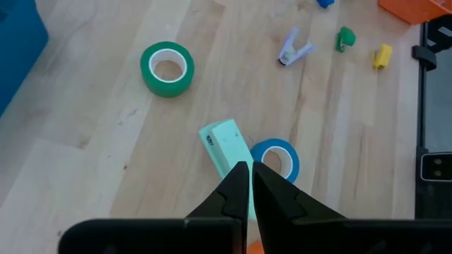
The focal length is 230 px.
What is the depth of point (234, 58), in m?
0.318
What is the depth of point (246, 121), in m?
0.303
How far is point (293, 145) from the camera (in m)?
0.315
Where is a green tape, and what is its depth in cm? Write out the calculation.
Pixel: (165, 50)
Edges: (167, 41), (167, 97)
Apparent span = 97 − 41 = 56 px
Real span ≈ 6.5 cm
Distance = focal length × real span / apparent span = 230 × 6.5 / 56 = 26.7 cm
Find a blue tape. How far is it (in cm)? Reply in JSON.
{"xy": [277, 145], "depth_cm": 28.1}
